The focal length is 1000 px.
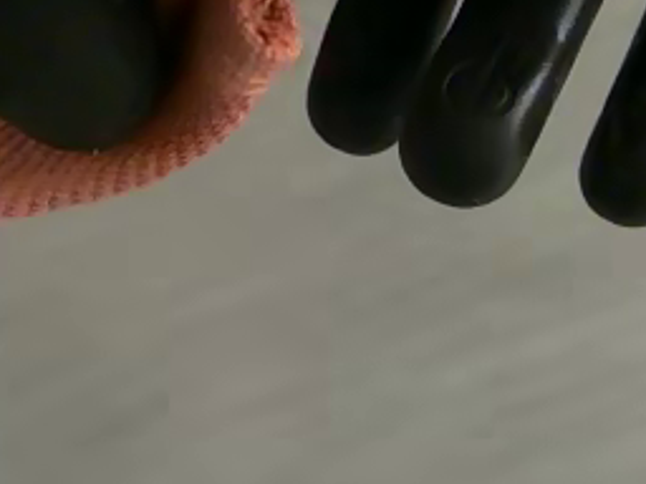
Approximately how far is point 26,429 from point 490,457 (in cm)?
30.6

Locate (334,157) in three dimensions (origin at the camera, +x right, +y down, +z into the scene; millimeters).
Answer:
(7, -51, 602)

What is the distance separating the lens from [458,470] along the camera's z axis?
67.8 cm

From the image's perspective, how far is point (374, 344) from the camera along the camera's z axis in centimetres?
64.0

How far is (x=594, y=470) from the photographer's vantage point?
0.701 metres

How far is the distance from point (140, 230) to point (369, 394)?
184 mm

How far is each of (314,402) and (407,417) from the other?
0.065 m

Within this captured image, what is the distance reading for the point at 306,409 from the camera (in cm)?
64.2

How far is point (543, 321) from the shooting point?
0.662 meters

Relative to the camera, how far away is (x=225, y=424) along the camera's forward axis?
634 millimetres

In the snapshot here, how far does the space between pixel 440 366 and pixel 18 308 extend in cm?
26.8

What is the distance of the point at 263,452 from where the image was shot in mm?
644

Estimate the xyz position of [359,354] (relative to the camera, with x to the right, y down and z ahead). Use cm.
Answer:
(2.3, 7.2, 63.9)

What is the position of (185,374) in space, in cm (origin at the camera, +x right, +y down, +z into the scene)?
(-8.5, 8.2, 62.0)

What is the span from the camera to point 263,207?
0.602 meters

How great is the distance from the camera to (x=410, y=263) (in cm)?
63.0

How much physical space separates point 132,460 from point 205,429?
0.049 m
